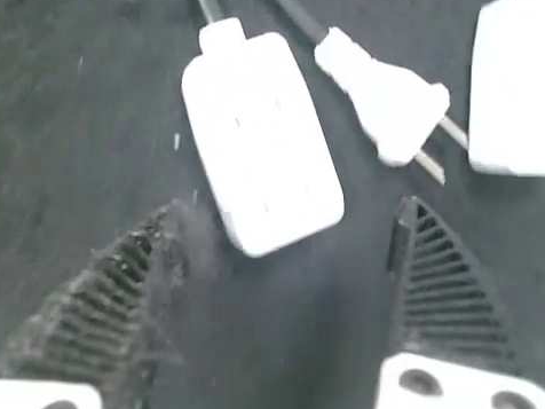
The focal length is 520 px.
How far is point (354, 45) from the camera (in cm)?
15.2
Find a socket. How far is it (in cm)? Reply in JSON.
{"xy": [260, 140], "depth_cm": 13.7}
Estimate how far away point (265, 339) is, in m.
0.16
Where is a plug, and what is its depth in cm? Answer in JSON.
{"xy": [386, 111], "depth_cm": 15.2}
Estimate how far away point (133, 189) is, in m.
0.15
